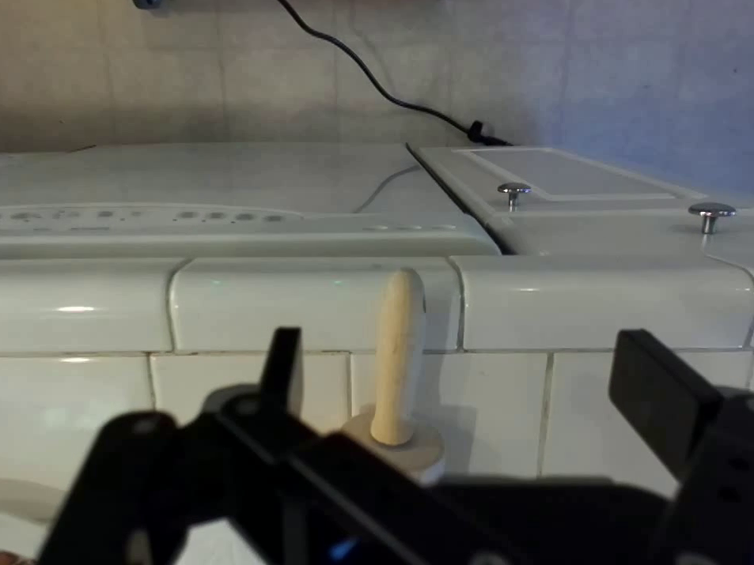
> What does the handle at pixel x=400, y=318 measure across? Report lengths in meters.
0.022 meters
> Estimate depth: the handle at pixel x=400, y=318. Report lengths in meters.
0.279 meters
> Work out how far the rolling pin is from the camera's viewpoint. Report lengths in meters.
0.296 meters
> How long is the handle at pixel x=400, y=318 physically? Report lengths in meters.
0.091 meters
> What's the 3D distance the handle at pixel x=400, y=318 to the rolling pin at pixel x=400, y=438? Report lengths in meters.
0.065 meters
